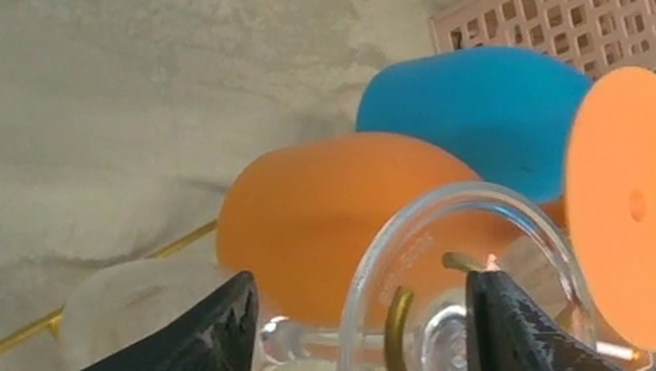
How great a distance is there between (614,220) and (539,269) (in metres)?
0.028

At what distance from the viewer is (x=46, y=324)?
42.6cm

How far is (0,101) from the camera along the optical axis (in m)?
0.441

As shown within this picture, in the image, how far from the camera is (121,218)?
0.463m

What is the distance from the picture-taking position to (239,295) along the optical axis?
13.1cm

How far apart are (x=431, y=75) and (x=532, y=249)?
161 millimetres

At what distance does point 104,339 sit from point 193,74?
0.185 m

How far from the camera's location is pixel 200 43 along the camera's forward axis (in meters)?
0.512

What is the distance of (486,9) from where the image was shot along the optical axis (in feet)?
1.889

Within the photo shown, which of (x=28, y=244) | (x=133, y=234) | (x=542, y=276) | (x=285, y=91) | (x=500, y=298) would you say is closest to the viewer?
(x=500, y=298)

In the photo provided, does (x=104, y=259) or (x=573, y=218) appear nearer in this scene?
(x=573, y=218)

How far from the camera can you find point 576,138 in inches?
6.78

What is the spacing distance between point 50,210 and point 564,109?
303 millimetres

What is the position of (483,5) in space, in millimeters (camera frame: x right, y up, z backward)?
(126, 145, -578)

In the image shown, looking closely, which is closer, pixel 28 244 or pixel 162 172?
pixel 28 244

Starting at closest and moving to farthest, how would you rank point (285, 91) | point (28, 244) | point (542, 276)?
1. point (542, 276)
2. point (28, 244)
3. point (285, 91)

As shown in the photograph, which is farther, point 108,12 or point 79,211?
point 108,12

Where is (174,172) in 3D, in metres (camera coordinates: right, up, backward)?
(-0.097, 0.009, -0.485)

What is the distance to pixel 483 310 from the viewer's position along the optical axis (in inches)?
4.92

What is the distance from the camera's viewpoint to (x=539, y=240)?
164 mm

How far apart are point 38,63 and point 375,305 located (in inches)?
14.72

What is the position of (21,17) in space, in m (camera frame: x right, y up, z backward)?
(-0.181, 0.100, -0.455)

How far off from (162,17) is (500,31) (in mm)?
254
